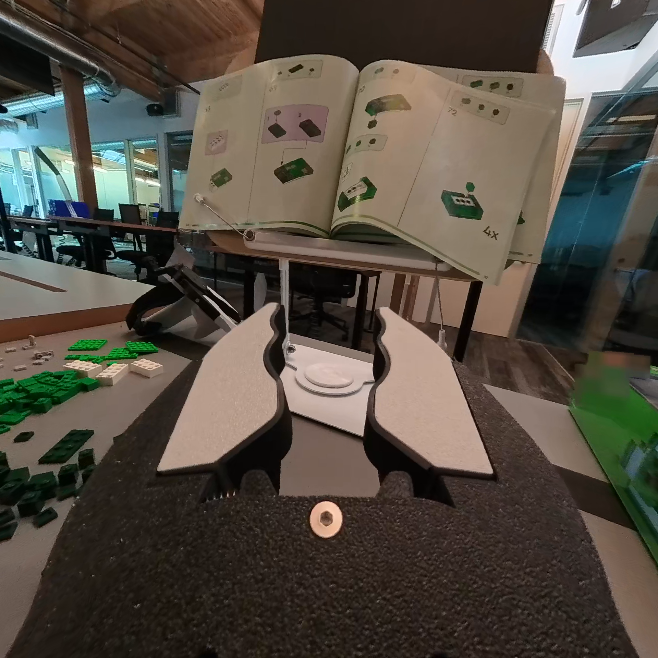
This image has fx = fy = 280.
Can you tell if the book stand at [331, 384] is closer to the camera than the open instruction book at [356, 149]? no
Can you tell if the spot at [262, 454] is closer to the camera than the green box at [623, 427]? yes
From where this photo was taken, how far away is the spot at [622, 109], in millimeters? about 2643 mm
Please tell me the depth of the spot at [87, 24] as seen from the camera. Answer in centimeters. about 335.5 cm
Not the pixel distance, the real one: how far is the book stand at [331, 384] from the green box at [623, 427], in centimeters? about 25.9 cm
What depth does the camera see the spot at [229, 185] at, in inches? about 11.8 in
